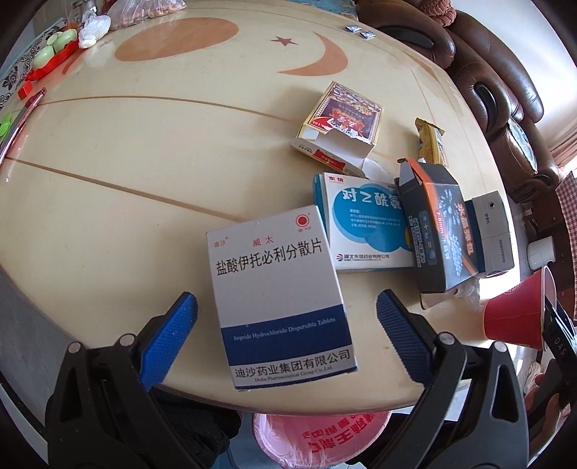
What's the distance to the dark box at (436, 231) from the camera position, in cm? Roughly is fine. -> approximately 11 cm
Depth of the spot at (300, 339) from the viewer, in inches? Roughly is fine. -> approximately 4 in
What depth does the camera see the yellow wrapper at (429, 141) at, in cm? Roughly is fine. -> approximately 19 cm
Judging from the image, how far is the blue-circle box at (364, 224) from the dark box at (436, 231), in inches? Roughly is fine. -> approximately 2 in
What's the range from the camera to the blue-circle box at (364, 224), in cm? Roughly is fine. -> approximately 13 cm
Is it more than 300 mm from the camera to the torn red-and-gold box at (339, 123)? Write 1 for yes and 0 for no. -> 0
